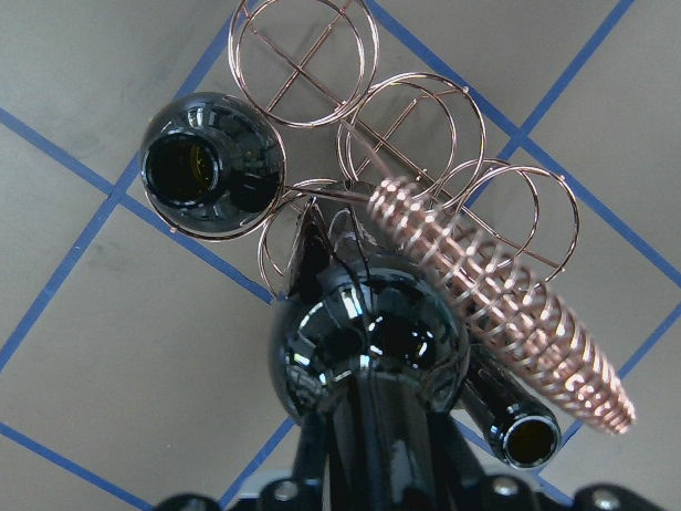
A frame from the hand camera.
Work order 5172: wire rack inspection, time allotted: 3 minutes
Question: Distance of the point seen at <365, 352> from the lens?
Answer: around 16 cm

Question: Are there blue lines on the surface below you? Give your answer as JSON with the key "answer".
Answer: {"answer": "yes"}

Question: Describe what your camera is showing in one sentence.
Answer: A copper-coloured wire rack with round holders and a coiled handle stands among dark, glossy bottles on a grey surface crossed by blue lines, with part of the gripper at the bottom edge.

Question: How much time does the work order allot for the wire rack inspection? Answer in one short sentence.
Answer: The work order allots 3 minutes.

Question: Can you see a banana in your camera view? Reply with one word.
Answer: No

